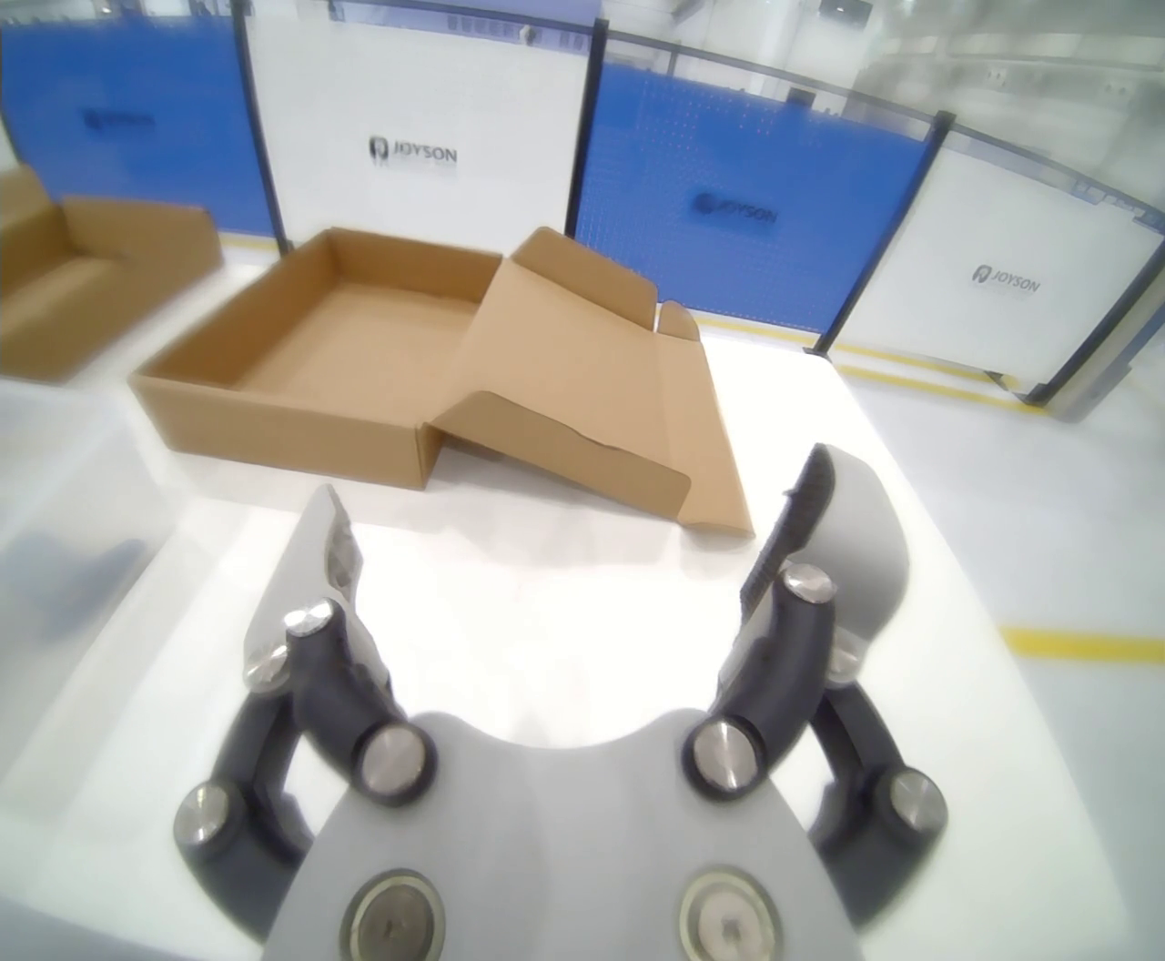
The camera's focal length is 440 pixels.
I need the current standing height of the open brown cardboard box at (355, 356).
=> around 9.1 centimetres
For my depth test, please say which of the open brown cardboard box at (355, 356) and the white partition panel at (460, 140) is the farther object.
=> the white partition panel
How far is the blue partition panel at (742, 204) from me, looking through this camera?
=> around 203.6 centimetres
